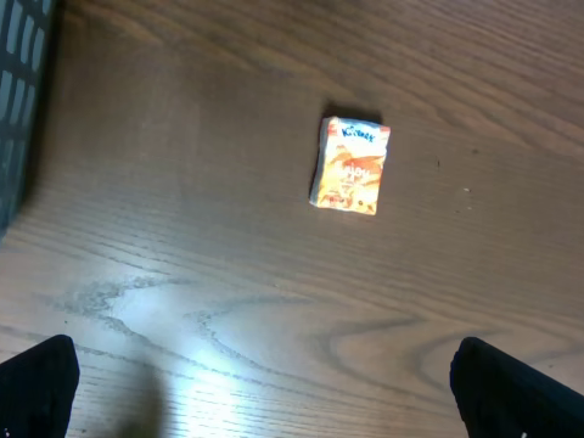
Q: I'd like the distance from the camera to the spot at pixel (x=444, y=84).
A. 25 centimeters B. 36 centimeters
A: B.
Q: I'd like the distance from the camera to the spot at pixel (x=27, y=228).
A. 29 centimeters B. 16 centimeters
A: A.
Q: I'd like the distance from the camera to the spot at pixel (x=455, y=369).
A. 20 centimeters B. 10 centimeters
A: B.
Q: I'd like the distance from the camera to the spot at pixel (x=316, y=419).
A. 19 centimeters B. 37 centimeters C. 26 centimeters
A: B.
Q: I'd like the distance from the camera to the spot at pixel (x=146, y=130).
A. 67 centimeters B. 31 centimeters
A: B.
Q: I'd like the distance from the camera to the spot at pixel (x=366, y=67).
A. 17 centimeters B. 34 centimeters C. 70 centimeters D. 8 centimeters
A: B.
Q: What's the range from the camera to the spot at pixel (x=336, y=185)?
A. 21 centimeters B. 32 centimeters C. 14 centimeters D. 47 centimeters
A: B.
